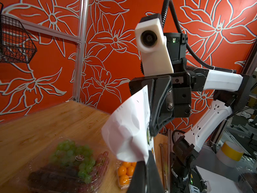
gripper translation to the grape box at pixel (67,162) (cm; positive means right and down and forward) = -22.1, 21.9, 13.6
